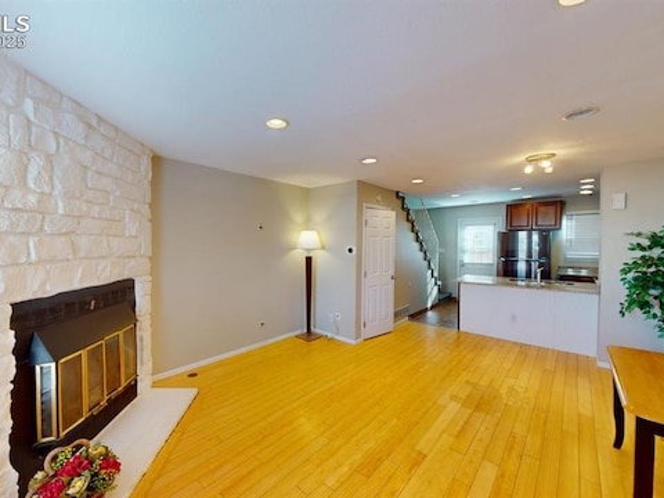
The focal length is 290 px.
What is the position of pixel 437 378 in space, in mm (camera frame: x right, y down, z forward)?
(1076, 1378, 3262)

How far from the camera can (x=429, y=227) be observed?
683 cm

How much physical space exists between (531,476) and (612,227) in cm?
306

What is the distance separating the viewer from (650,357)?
210 centimetres

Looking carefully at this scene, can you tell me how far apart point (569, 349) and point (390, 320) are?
226cm

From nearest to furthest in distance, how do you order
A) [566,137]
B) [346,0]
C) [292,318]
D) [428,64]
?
[346,0] → [428,64] → [566,137] → [292,318]

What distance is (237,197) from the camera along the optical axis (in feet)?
11.9

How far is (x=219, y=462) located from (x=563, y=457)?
2.30m

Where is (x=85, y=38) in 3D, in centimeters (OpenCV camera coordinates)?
(-110, -93, 116)

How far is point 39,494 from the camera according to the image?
3.71ft

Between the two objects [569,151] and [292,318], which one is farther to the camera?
[292,318]

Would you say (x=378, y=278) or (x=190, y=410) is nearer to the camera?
(x=190, y=410)

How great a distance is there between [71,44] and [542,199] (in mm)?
7374

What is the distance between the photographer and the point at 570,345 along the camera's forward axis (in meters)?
4.25

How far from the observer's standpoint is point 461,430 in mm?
2377

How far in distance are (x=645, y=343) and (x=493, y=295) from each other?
1.56 m

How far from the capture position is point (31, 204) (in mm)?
1362

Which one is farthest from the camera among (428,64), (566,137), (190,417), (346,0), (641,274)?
(641,274)

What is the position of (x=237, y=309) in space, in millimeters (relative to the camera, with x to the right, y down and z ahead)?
(-1264, 780, 3639)

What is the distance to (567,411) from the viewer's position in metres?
2.75

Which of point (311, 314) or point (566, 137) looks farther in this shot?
point (311, 314)

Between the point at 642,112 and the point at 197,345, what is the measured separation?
4.32 meters

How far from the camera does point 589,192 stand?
5921 mm
